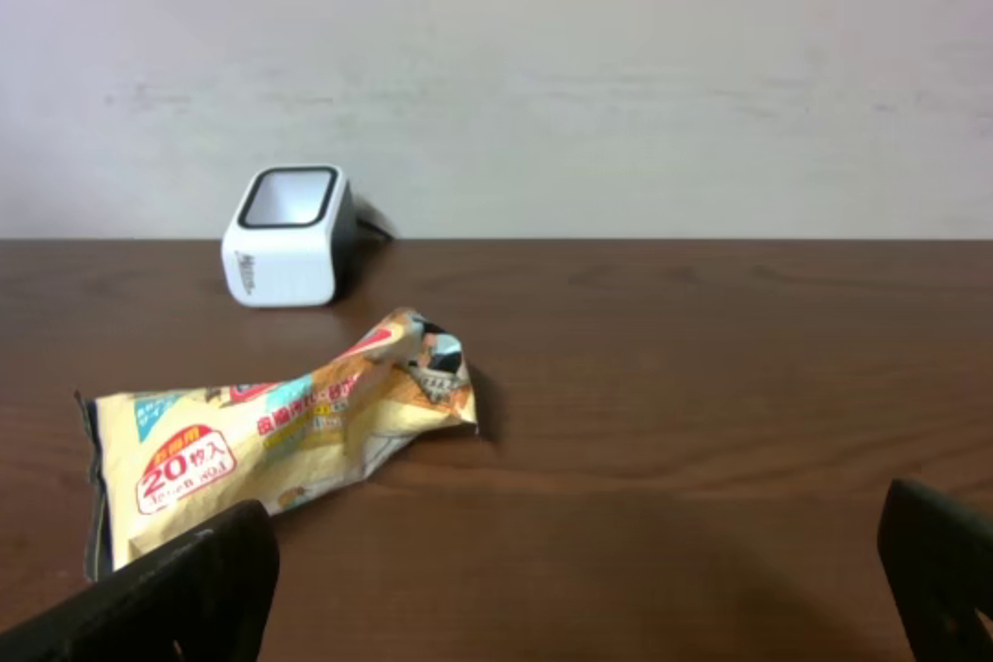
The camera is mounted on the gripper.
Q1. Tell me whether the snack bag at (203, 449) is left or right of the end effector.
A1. left

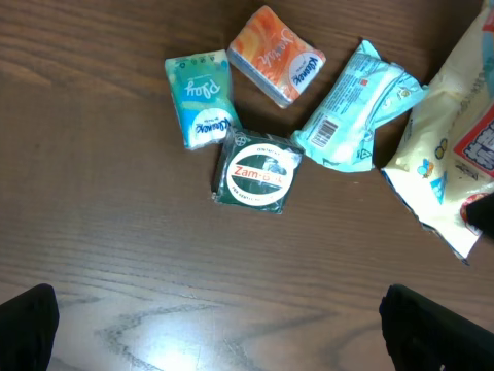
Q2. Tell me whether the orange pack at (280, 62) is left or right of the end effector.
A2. right

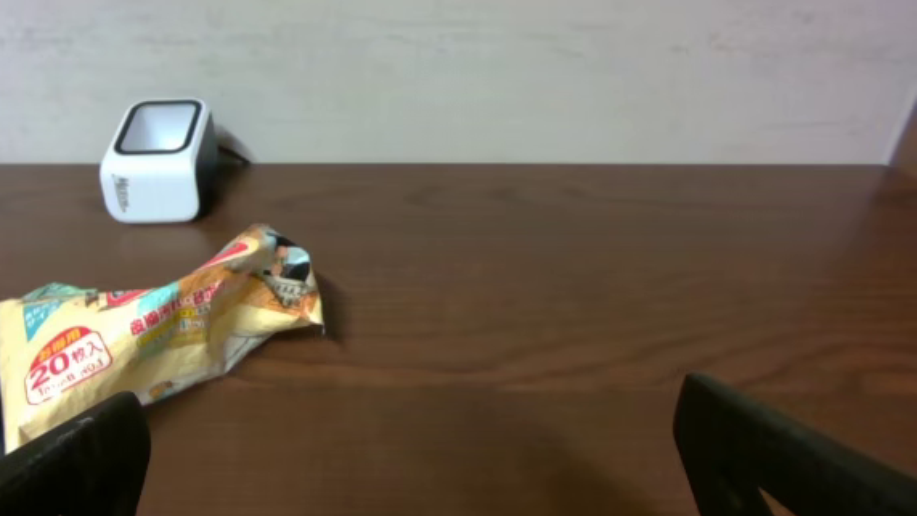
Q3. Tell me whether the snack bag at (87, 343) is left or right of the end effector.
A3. left

